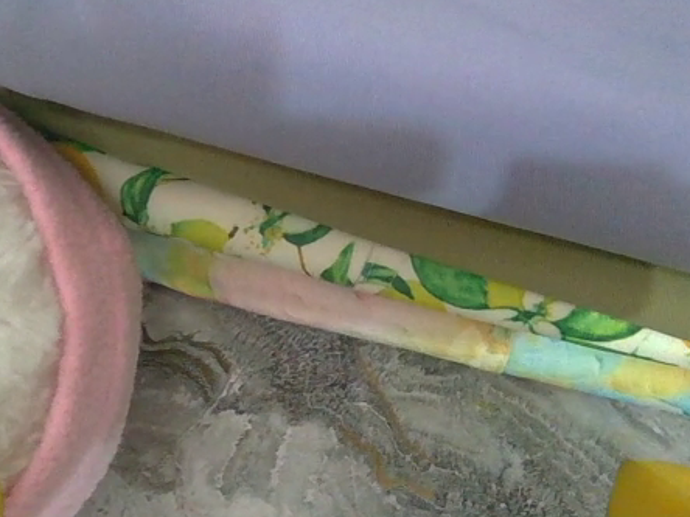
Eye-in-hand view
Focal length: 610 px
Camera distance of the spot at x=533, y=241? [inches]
approx. 4.8 inches

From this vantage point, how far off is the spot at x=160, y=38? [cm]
approx. 9.2 centimeters

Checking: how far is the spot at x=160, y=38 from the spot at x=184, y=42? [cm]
approx. 0.4 centimeters

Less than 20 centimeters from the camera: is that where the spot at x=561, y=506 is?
yep

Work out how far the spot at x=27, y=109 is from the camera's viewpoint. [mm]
approx. 132 millimeters

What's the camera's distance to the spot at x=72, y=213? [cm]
approx. 11.6 centimeters

